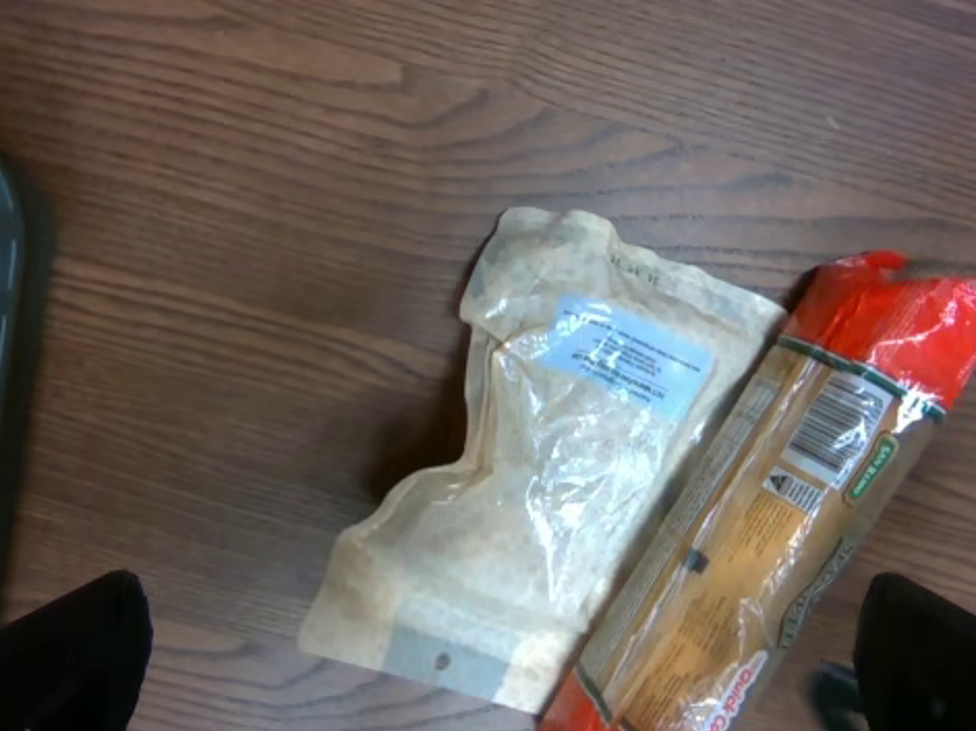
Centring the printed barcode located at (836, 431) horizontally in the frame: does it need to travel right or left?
left

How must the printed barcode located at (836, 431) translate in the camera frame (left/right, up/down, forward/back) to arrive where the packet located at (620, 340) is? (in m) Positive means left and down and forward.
(0.084, -0.037, 0.016)

